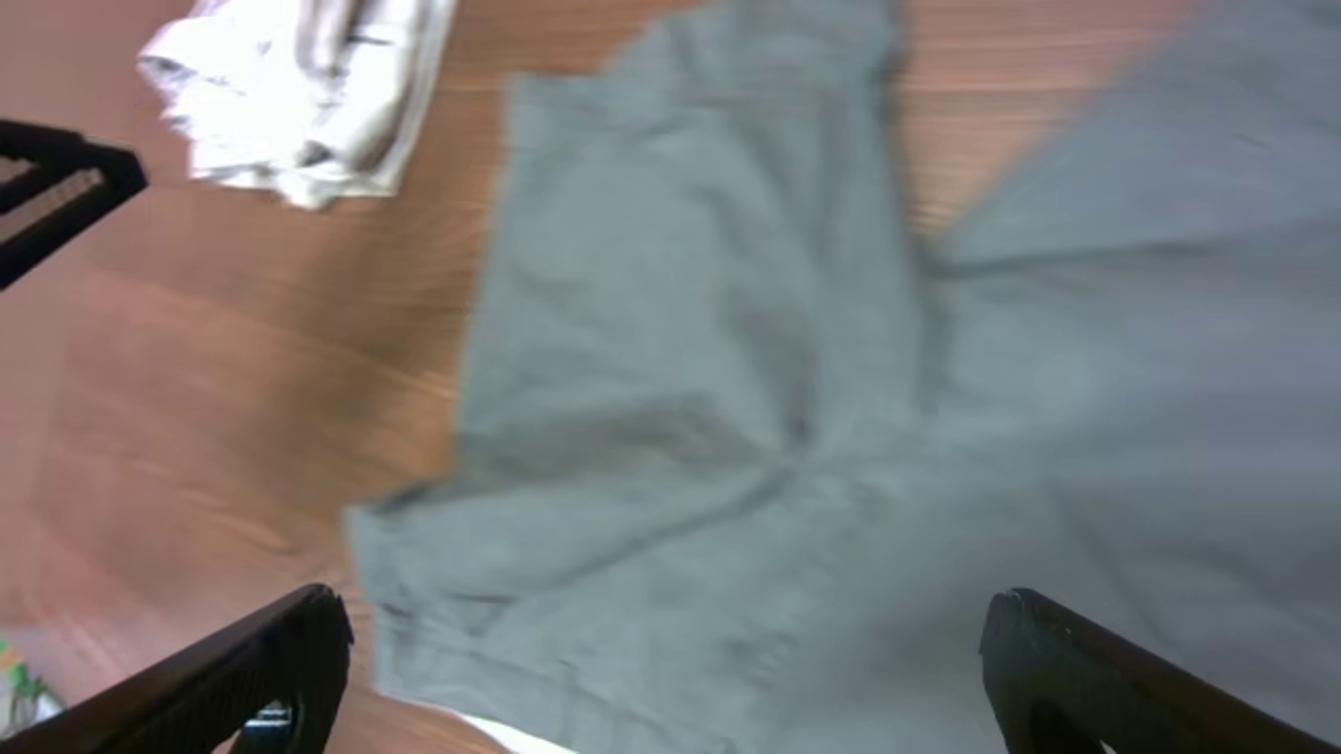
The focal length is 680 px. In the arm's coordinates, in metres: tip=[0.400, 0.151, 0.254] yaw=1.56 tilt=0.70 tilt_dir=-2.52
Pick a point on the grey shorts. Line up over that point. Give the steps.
Grey shorts: pixel (818, 432)
Spot straight below the gripper: (906, 503)
Gap right in the image ≈ -0.043 m
Gap up in the image ≈ 0.035 m
Image right, in the arm's axes = (cos(yaw), sin(yaw)) = (cos(1.56), sin(1.56)) = (0.011, 1.000)
Image up, in the arm's axes = (-sin(yaw), cos(yaw)) = (-1.000, 0.011)
Move = gap right × image right + gap up × image up = -0.043 × (0.011, 1.000) + 0.035 × (-1.000, 0.011) = (-0.035, -0.043) m
Goal = tip + move = (0.400, 0.151) + (-0.035, -0.043) = (0.365, 0.108) m
Length of the move = √((-0.035)² + (-0.043)²) = 0.055 m
Lined up before moving (within 0.02 m)? 0.055 ≥ 0.02, so no
